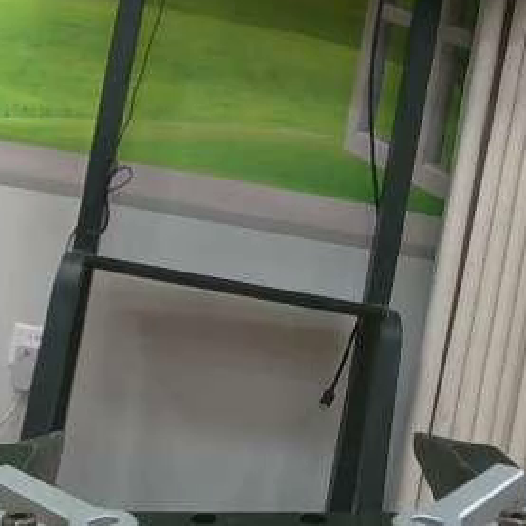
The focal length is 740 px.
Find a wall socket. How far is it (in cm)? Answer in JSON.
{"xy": [16, 361], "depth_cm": 139.1}
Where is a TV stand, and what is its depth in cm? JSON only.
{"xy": [361, 447], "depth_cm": 115.1}
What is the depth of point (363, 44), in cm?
139.9
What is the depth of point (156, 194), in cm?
140.9
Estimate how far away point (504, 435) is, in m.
1.241
